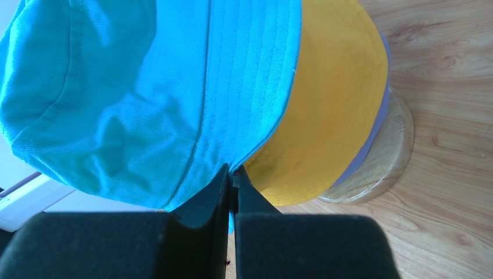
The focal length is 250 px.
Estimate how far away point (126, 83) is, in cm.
16.2
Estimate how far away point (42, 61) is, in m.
0.147
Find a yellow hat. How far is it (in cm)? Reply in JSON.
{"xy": [298, 164], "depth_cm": 16.9}
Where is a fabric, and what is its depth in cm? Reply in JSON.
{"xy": [146, 81], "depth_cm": 16.0}
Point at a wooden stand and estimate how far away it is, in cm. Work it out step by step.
Position in the image: (375, 176)
Edges: (348, 203), (410, 110)
Span in the image = √((410 - 348)² + (203 - 110)²) = 112 px
Physical span ≈ 11.2 cm
Depth = focal length · physical span / span in the image = 250 · 11.2 / 112 = 25.0 cm
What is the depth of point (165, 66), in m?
0.154
